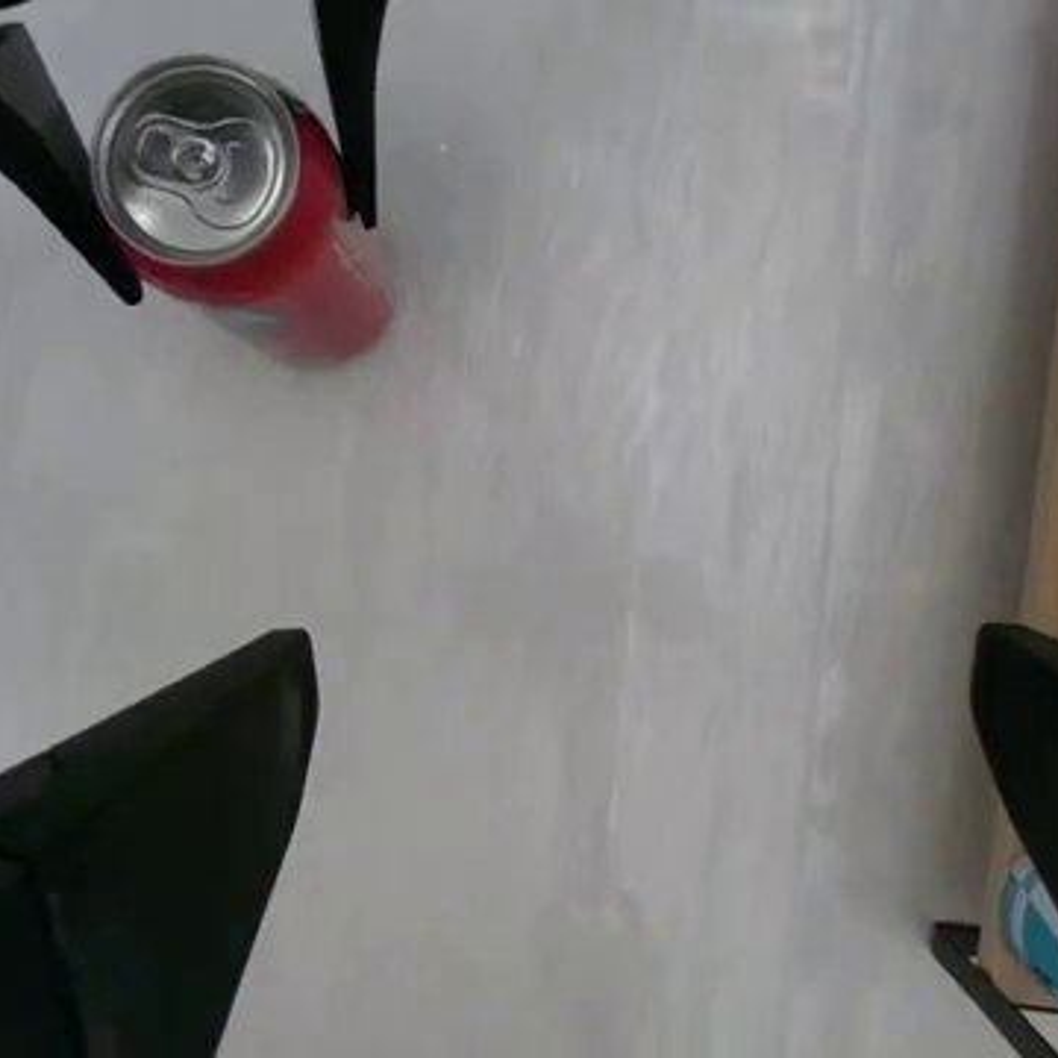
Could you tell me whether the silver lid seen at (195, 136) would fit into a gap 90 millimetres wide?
yes

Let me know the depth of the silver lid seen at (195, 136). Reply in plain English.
From the viewpoint of this photo, the silver lid seen at (195, 136) is 24.0 centimetres away.

